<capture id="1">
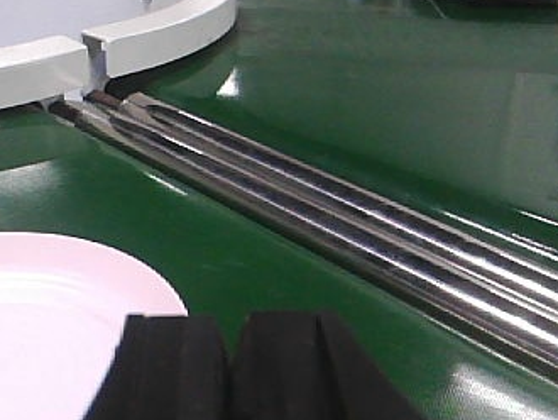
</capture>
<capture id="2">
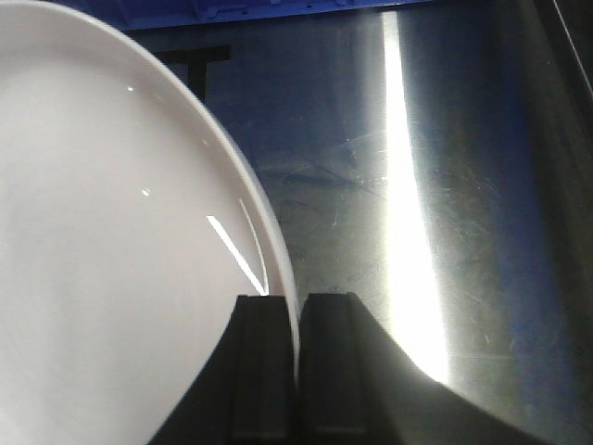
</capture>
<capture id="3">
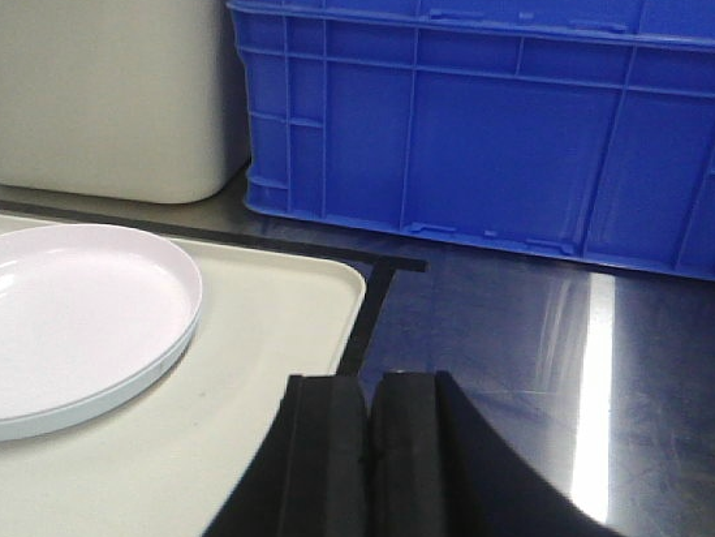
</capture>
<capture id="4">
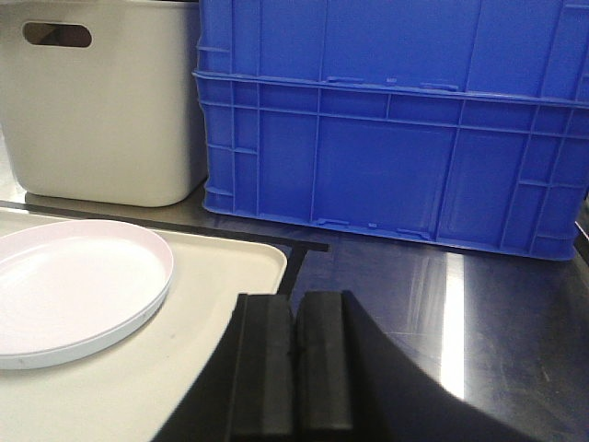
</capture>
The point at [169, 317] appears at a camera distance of 37.3 centimetres.
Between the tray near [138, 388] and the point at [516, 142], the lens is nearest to the tray near [138, 388].
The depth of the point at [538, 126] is 42.1 centimetres.
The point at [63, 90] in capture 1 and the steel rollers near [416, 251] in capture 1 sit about 31.0 centimetres from each other.
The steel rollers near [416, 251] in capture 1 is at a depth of 46.4 centimetres.
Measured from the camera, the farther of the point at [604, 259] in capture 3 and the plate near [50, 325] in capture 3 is the point at [604, 259] in capture 3.
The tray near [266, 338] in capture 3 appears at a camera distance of 39.4 centimetres.
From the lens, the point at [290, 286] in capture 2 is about 11.2 centimetres away.
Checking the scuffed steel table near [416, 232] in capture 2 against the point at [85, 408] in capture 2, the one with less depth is the point at [85, 408] in capture 2.
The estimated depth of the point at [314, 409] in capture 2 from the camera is 7.9 centimetres.
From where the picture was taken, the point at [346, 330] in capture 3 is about 39.7 centimetres away.
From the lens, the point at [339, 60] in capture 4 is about 44.1 centimetres away.
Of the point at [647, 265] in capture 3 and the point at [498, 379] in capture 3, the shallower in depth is the point at [498, 379] in capture 3.
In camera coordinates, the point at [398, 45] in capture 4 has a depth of 42.3 centimetres.
